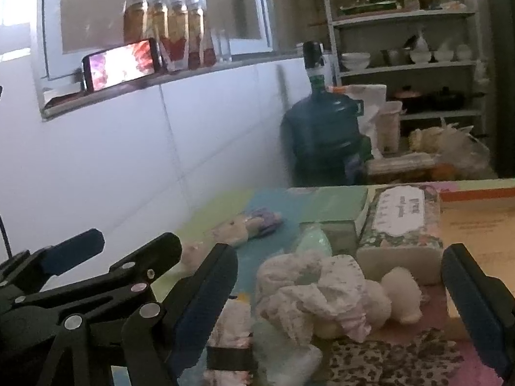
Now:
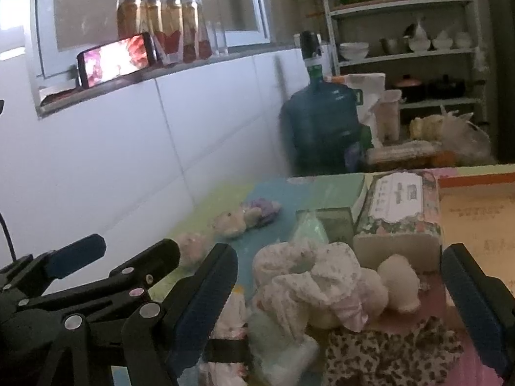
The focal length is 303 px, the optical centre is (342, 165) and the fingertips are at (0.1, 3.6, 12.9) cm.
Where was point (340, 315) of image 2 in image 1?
[344, 326]
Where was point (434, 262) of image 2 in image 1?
[436, 274]
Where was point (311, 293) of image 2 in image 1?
[317, 304]
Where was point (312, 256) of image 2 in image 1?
[317, 268]
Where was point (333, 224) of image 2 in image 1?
[337, 236]
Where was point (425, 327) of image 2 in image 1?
[427, 337]
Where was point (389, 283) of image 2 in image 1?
[392, 294]
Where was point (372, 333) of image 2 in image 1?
[375, 343]
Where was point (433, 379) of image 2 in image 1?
out of view
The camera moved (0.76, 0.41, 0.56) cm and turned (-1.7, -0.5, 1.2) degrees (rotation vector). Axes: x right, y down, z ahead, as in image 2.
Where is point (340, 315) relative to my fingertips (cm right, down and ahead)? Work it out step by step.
Match in image 1: (344, 326)
Lens distortion: significant, but it mostly cancels in the depth
Corrected for the turn = (344, 326) rotated by (1.7, 0.5, -1.2) degrees = (350, 315)
Parallax in x = 350 - 340 = 10 px
Pixels from centre = 350 - 342 = 8 px
Depth = (focal length · move right - pixels from centre · move ahead) / parallax = (303 · 0.76 - 8 · 0.56) / 10 = (230.28 - 4.48) / 10 = 225.8 / 10 = 22.6 cm
Right of the camera ≈ -0.2 cm
Down from the camera ≈ 12.3 cm
From the fingertips = (right, down, depth) - fingertips = (-0.2, 12.3, 22.6) - (0.1, 3.6, 12.9) = (-0.3, 8.7, 9.7) cm
Would closing now pinch that exact spot? no
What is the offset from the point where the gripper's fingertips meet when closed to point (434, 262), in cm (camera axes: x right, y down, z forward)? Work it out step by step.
Match in image 1: (436, 274)
Lens distortion: too large to triangulate
Estimated depth ≈ 27.6 cm
Right of the camera ≈ 9.1 cm
Down from the camera ≈ 9.5 cm
From the fingertips = (right, down, depth) - fingertips = (9.1, 9.5, 27.6) - (0.1, 3.6, 12.9) = (9.0, 5.9, 14.7) cm
Would closing now pinch that exact spot? no
